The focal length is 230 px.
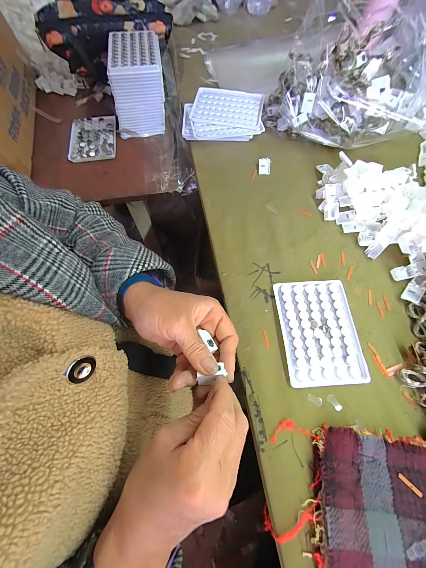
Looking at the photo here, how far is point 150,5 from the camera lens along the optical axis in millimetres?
431

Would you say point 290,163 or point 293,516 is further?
point 290,163

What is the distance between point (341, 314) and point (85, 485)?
310 millimetres

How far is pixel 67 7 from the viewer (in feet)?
1.316

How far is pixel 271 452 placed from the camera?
243 millimetres

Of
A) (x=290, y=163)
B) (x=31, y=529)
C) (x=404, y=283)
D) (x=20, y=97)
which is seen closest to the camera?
(x=31, y=529)

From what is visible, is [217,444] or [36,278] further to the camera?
[36,278]

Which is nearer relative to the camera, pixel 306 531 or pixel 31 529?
pixel 31 529

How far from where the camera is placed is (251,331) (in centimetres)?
29.1

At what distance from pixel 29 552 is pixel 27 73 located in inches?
31.84

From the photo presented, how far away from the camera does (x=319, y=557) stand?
0.208 m

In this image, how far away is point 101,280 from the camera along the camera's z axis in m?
0.255

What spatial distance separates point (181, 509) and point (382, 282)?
13.69 inches

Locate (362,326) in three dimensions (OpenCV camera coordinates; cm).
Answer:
(19.5, 5.5, 29.6)

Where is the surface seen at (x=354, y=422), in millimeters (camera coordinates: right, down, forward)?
(158, 155, 254)

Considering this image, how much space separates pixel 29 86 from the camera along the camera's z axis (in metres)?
0.516

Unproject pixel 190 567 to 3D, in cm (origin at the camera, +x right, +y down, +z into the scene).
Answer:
(-7.5, 93.2, 74.8)

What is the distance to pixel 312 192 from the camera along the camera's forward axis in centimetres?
37.9

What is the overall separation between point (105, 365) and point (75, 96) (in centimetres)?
65.4

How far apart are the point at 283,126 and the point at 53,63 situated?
0.577 metres

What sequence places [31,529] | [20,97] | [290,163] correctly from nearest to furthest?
1. [31,529]
2. [290,163]
3. [20,97]

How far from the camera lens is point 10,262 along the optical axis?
0.541 ft

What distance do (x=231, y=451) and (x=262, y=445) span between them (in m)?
0.108
